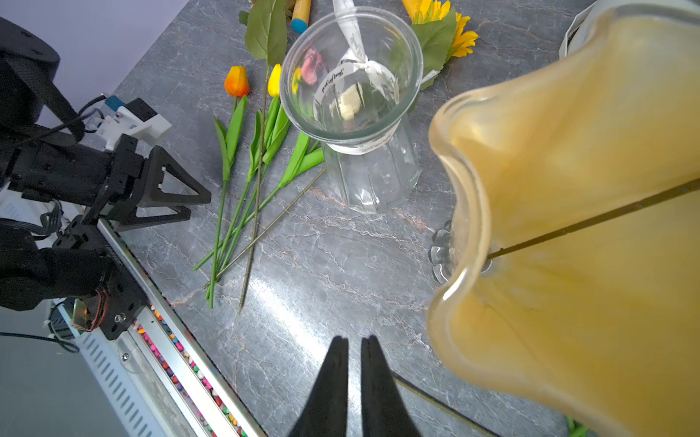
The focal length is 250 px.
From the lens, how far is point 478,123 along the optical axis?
93mm

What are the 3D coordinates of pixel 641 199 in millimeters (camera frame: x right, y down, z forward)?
(138, -5, 116)

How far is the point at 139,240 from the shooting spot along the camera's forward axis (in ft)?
1.249

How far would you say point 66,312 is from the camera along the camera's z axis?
1.187 feet

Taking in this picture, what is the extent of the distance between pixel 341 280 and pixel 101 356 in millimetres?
366

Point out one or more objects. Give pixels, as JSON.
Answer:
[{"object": "pale-yellow vase", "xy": [569, 175]}]

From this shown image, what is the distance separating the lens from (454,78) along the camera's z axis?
1.103 ft

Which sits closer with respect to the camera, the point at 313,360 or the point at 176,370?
the point at 313,360

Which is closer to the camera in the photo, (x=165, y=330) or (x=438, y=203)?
(x=438, y=203)

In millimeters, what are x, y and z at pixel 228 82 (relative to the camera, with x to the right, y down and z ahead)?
(-189, -184, 374)

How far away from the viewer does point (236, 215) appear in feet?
1.156

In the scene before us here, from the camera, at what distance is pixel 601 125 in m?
0.109

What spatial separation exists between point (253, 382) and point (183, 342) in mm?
117

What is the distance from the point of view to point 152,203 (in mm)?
257

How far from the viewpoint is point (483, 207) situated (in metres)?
0.077

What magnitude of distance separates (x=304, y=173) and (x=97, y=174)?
21.5 cm

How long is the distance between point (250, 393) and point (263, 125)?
0.337 m

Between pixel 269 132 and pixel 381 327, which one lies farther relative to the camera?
pixel 269 132
